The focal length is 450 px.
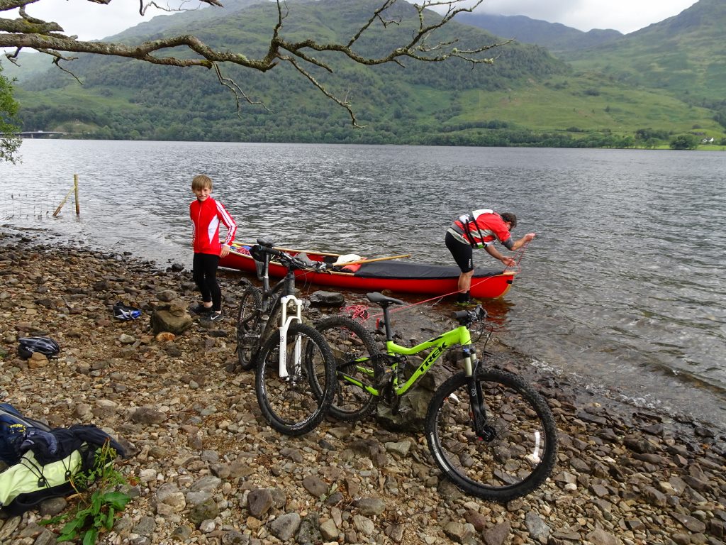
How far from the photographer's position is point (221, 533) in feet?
13.9

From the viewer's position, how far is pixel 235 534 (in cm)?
423

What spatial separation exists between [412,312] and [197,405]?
916cm

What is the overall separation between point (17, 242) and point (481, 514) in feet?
78.8

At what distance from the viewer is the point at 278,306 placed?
6.57 meters

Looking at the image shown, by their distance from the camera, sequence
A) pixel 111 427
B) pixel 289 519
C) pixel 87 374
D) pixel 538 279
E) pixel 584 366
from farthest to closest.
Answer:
pixel 538 279, pixel 584 366, pixel 87 374, pixel 111 427, pixel 289 519

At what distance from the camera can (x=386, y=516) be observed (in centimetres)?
475

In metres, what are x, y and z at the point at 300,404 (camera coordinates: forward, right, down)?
(6.59, -0.90, 1.92)

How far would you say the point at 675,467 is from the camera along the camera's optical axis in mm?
6793

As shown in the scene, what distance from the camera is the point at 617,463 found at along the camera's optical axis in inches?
263

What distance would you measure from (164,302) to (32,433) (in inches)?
204

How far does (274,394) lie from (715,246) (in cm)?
2956

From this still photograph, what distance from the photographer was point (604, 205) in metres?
41.6

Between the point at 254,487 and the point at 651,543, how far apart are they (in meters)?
4.37

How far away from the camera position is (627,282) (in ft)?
61.5

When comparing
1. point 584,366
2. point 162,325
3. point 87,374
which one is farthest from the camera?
point 584,366

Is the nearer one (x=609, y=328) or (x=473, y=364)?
(x=473, y=364)

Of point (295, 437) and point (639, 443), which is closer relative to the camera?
point (295, 437)

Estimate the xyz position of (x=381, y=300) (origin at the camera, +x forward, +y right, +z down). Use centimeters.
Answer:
(585, 23, 36)

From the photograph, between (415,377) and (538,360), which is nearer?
(415,377)

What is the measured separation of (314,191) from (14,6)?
41.1 m

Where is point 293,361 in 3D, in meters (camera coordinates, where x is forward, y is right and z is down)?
(6.09, -0.94, 1.20)

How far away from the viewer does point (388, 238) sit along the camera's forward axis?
26875 mm
